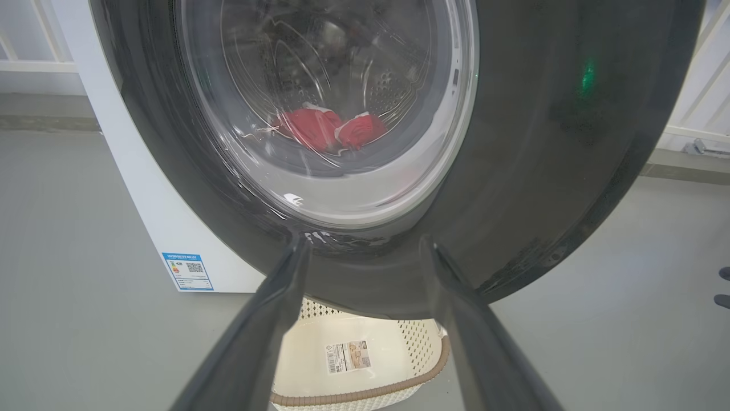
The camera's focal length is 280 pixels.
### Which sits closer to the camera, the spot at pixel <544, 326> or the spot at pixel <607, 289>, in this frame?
The spot at pixel <544, 326>

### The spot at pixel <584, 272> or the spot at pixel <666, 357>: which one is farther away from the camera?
The spot at pixel <584, 272>

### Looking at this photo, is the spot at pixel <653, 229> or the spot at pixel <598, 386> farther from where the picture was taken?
The spot at pixel <653, 229>

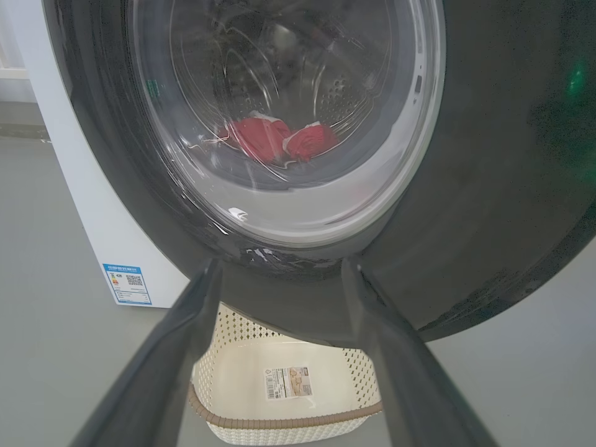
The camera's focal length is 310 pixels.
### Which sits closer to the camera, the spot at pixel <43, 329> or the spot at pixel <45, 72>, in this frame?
The spot at pixel <45, 72>

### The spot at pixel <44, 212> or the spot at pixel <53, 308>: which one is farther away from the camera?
The spot at pixel <44, 212>

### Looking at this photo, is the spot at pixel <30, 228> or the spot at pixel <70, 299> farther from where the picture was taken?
The spot at pixel <30, 228>

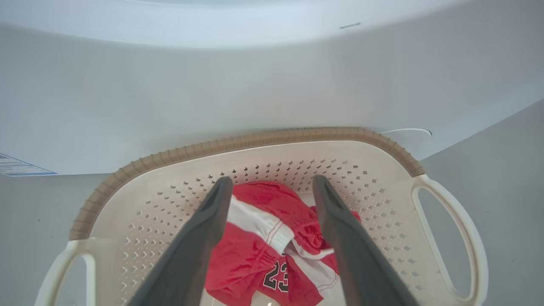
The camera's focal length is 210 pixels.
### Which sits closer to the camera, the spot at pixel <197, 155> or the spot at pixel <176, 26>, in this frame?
The spot at pixel <176, 26>

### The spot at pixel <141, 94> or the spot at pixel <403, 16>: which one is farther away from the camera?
The spot at pixel <141, 94>

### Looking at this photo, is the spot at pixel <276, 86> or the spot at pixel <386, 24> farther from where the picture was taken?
The spot at pixel <276, 86>

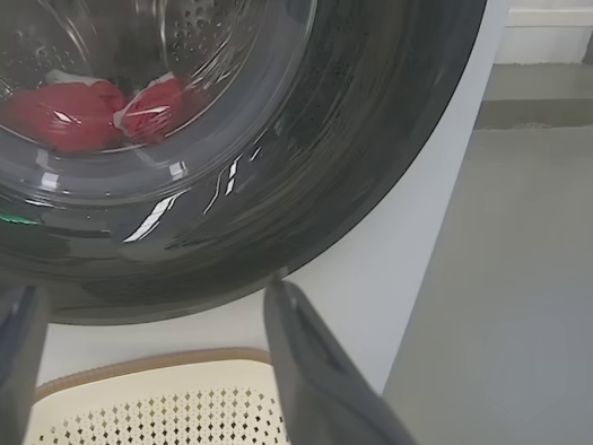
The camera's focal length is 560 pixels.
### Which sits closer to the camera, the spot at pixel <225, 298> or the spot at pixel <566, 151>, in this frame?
The spot at pixel <225, 298>

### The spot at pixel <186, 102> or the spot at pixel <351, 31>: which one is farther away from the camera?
The spot at pixel <186, 102>

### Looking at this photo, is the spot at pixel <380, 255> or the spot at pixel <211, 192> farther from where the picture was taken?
The spot at pixel <380, 255>

